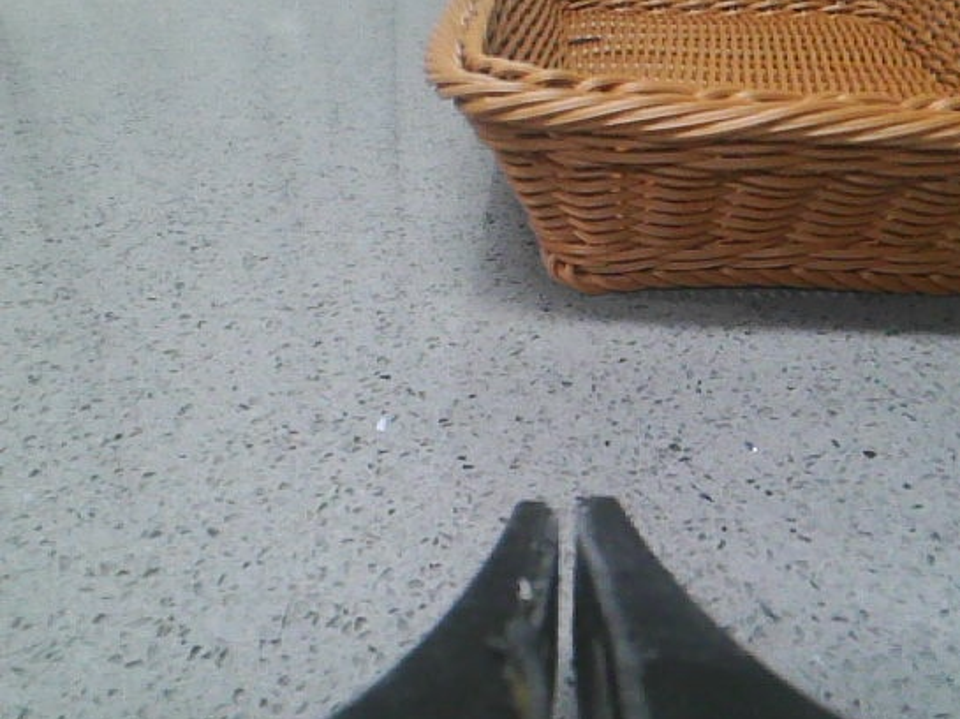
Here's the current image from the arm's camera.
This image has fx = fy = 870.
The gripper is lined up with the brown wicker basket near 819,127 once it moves two inches to the right and two inches up.
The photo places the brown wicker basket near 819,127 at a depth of eight inches.
